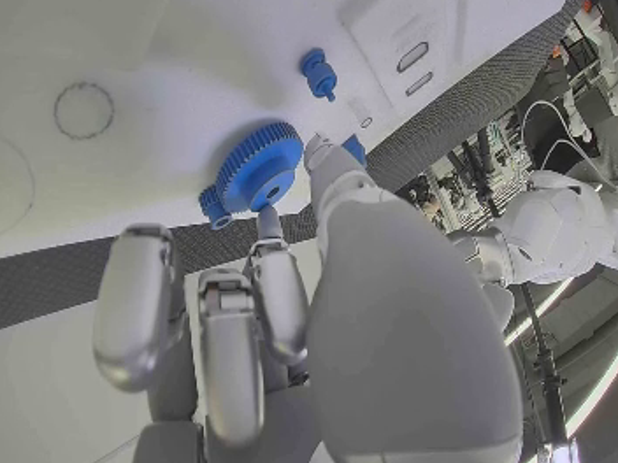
[request] How much does the gear at (251, 167) measure along its longest side?
[reply] Somewhere around 61 mm.
[request] Find the true width of the gear at (251, 167).
[reply] Approximately 42 mm.
[request] The small blue peg at (320, 74) or the gear at (251, 167), which one's closer?
[reply] The small blue peg is closer.
